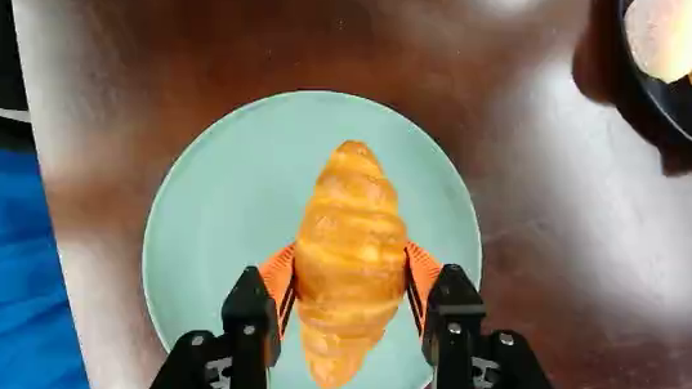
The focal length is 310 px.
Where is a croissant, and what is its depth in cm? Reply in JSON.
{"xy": [349, 259], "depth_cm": 15.3}
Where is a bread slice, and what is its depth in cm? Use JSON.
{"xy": [675, 18], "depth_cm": 22.1}
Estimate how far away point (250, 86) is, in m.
0.26
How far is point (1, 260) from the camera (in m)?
0.62
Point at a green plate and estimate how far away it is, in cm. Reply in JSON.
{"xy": [228, 205], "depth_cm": 24.6}
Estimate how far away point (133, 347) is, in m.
0.24
